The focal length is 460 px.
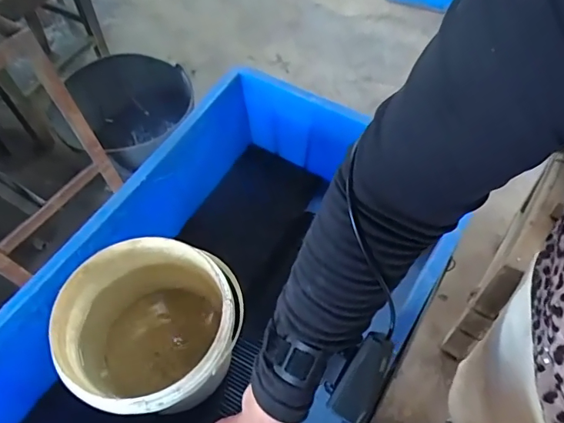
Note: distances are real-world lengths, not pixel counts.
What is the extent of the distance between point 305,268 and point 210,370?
5.78 inches

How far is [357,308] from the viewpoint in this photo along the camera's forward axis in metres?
0.343

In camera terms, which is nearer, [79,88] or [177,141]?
[177,141]

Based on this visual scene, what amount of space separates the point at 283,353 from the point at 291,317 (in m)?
0.030

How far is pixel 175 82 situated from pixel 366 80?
2.404ft

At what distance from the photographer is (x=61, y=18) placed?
1719 millimetres

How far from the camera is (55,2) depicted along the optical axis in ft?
5.205

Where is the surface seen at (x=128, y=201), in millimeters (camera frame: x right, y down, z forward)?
(-164, -10, 512)

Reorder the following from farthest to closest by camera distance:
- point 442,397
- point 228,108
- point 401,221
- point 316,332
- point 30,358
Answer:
point 442,397 > point 228,108 > point 30,358 > point 316,332 > point 401,221

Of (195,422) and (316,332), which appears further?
(195,422)

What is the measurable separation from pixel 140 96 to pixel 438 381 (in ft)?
3.844

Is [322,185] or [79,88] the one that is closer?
[322,185]

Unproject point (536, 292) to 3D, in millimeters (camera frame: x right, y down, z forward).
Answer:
(175, 56, 309)

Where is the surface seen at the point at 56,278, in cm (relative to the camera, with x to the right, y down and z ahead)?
(-22.2, 6.6, 47.3)

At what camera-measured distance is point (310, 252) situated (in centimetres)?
34.1

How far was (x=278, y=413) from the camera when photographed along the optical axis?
0.363 metres

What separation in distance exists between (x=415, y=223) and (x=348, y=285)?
0.216ft

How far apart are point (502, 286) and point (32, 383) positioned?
74.8 cm

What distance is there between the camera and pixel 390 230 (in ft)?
1.034

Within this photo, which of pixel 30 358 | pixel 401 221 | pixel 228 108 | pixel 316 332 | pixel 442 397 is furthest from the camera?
pixel 442 397

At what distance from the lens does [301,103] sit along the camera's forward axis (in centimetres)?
58.4

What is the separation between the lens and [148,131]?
1483 millimetres

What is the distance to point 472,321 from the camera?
3.233 ft
